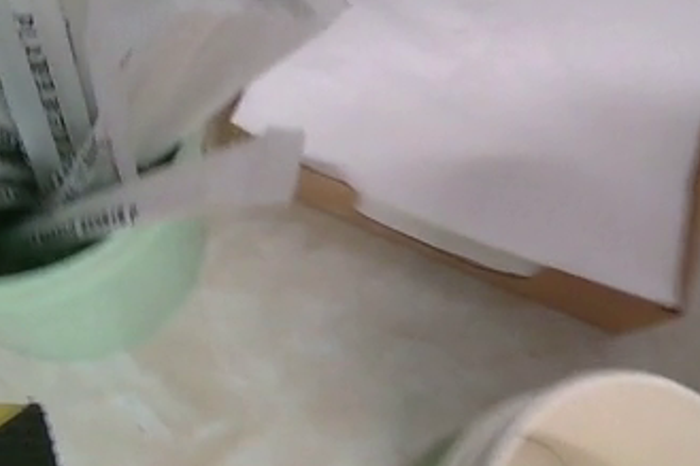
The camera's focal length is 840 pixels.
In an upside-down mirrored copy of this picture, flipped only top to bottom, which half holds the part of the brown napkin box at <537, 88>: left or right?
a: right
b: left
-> a
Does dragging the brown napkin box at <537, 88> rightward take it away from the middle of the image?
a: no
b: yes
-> b
